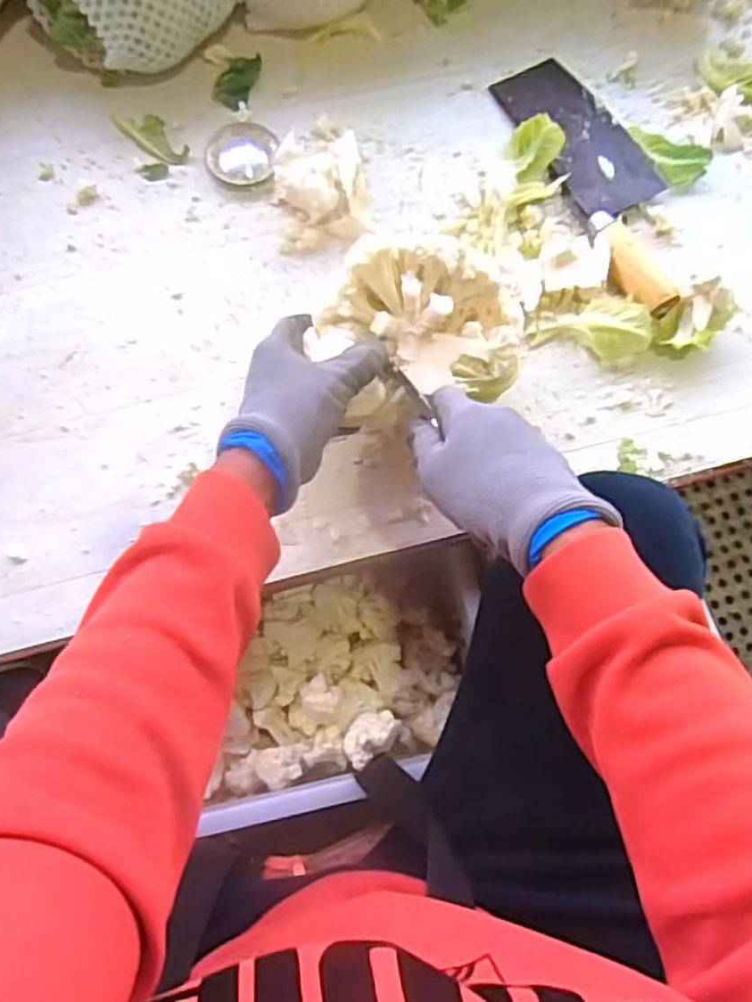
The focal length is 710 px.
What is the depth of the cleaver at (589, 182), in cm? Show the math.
Edge pixels: (530, 66), (680, 300)
Real span ≈ 24.3 cm
Apparent span = √((680 - 530)² + (300 - 66)²) = 278 px
Depth = focal length · real span / apparent span = 710 · 24.3 / 278 = 62.1 cm
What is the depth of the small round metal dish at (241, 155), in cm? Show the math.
Edge pixels: (205, 155), (275, 155)
Real span ≈ 6.2 cm
Apparent span = 275 - 205 = 70 px
Depth = focal length · real span / apparent span = 710 · 6.2 / 70 = 62.9 cm
